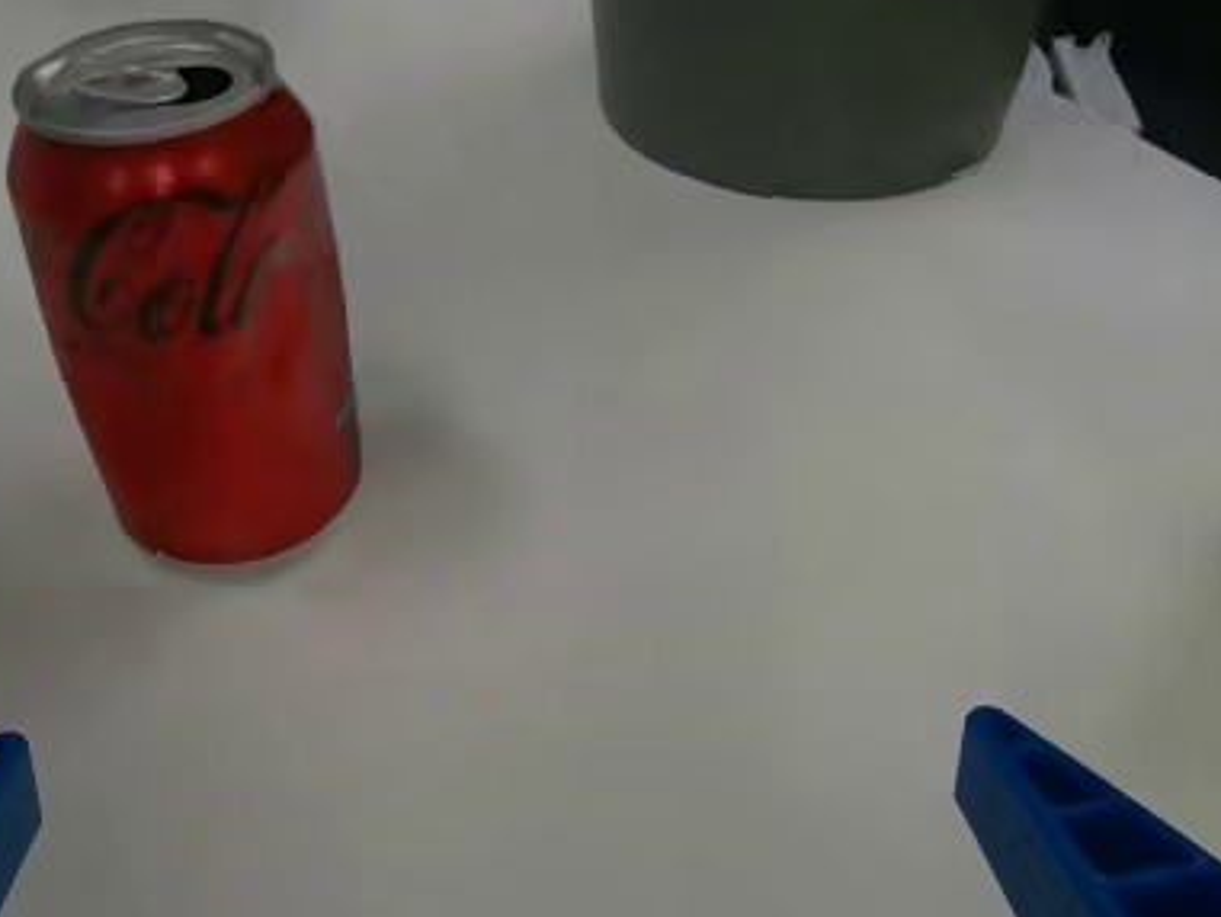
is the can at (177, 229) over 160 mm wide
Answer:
no
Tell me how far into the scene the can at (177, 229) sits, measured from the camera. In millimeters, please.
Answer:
257 mm
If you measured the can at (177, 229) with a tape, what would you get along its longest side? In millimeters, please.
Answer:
131 mm
